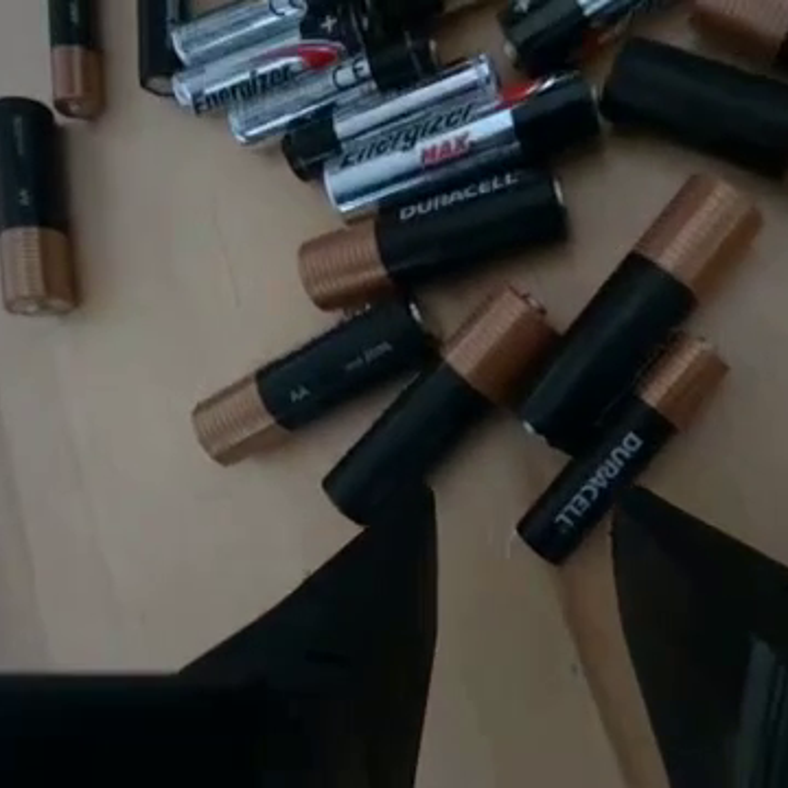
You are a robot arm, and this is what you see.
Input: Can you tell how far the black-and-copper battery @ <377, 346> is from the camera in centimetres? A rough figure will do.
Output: 13
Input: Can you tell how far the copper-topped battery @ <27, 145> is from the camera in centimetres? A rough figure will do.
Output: 16
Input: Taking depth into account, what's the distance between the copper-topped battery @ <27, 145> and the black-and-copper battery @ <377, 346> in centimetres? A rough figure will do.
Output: 10
